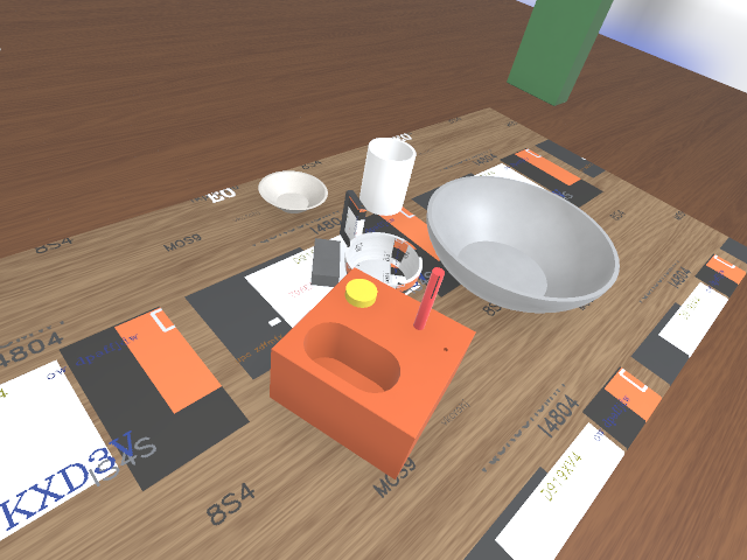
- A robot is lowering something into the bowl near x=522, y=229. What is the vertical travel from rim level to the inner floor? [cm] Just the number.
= 6
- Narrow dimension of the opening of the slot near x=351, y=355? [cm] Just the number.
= 5
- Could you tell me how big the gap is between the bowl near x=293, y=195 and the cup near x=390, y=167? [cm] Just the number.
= 5
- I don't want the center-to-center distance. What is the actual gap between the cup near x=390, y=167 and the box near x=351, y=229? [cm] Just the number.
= 6
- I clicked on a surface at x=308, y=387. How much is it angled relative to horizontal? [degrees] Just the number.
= 90
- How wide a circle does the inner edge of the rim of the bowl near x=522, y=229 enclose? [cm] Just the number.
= 21
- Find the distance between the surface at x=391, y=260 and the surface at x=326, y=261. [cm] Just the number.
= 8
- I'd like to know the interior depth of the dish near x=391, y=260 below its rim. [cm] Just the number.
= 3
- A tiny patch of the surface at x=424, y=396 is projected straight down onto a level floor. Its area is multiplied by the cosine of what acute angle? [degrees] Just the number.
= 0
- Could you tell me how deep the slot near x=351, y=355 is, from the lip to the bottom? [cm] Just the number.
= 5
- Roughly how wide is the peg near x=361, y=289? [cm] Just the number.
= 3
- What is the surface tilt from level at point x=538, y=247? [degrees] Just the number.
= 40
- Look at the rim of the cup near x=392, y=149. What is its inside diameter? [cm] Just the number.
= 5
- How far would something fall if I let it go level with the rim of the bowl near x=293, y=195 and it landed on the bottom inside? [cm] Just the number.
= 2
